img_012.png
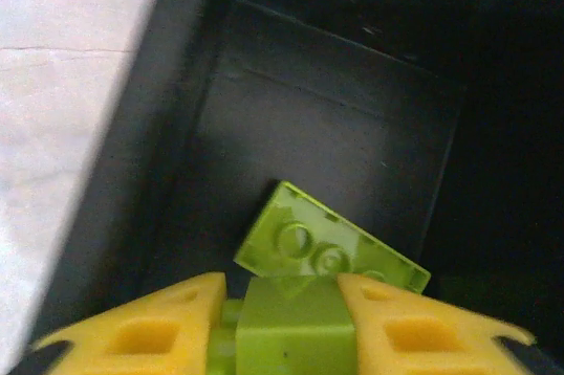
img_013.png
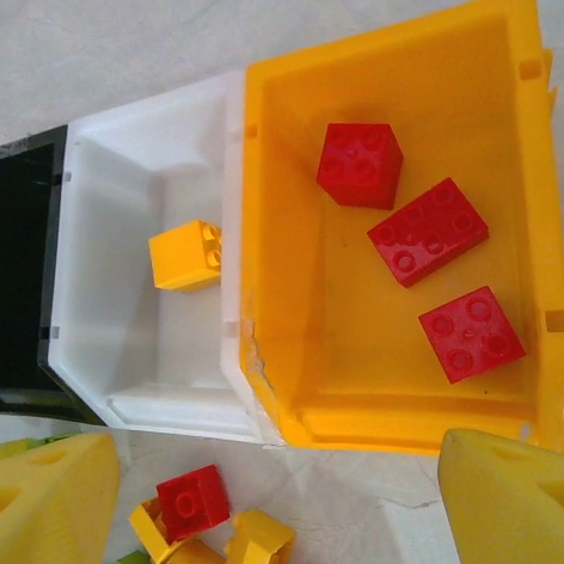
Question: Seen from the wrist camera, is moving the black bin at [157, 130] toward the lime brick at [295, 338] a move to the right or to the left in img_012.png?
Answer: right

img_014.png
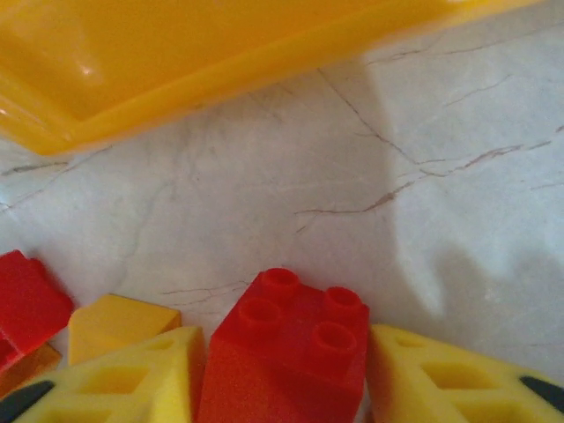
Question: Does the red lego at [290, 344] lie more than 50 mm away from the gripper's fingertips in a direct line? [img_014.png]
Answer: No

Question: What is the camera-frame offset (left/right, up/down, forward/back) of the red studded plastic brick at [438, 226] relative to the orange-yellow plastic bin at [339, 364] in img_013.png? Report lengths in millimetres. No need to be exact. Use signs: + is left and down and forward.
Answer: -43, -72, -32

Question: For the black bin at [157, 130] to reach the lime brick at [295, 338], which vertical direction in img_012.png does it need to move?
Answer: down

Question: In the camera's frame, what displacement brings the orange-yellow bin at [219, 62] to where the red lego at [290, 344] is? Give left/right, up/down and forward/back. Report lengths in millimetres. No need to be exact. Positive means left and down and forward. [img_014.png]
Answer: -11, 49, 22

